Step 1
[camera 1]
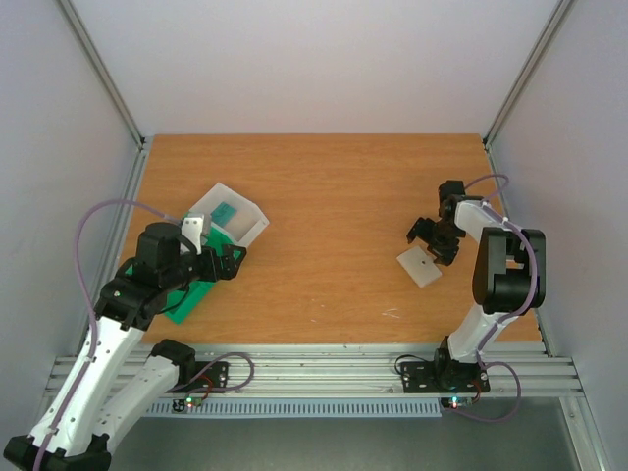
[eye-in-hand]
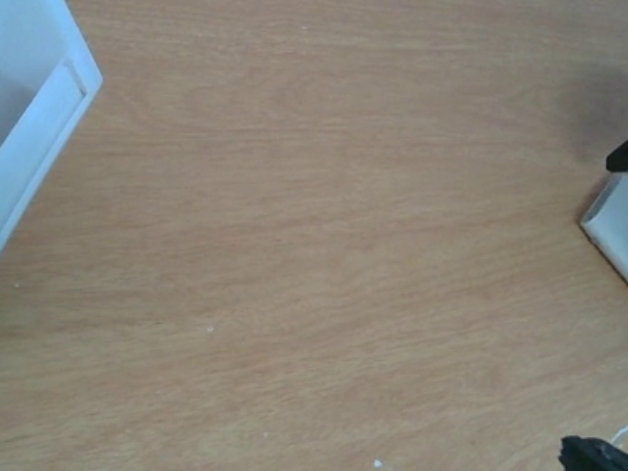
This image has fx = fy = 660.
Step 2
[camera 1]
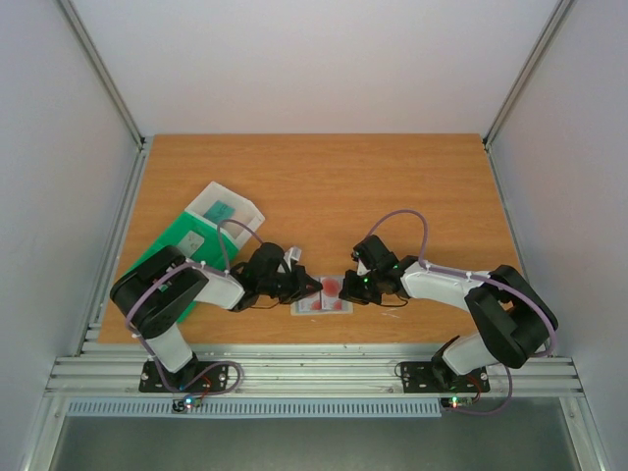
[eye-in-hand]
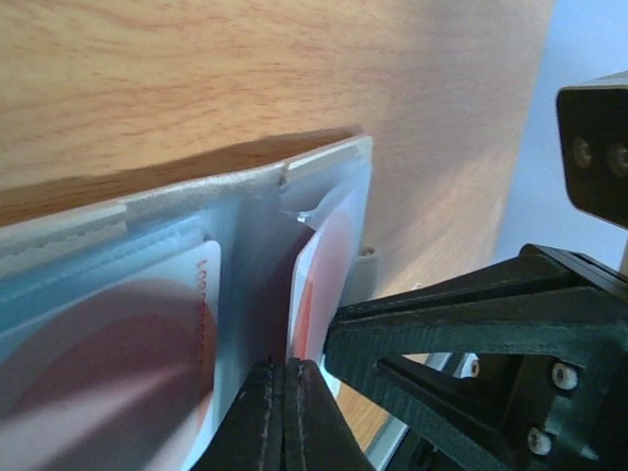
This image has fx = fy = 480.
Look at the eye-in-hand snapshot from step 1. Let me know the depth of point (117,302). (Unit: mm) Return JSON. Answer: {"estimate_mm": 320}
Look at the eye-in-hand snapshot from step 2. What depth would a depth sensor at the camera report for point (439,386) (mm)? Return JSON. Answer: {"estimate_mm": 158}
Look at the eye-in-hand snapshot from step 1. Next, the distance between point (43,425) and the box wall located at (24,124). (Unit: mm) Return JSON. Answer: {"estimate_mm": 136}
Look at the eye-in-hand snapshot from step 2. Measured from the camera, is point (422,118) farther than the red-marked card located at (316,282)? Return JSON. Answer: {"estimate": true}
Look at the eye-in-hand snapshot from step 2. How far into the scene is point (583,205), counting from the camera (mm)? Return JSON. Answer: {"estimate_mm": 166}
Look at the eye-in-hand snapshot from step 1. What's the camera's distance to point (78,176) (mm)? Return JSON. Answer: {"estimate_mm": 333}
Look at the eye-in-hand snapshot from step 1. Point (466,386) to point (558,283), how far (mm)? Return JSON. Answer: {"estimate_mm": 125}
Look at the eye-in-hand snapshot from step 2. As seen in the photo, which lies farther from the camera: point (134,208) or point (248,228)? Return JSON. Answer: {"estimate": "point (248,228)"}
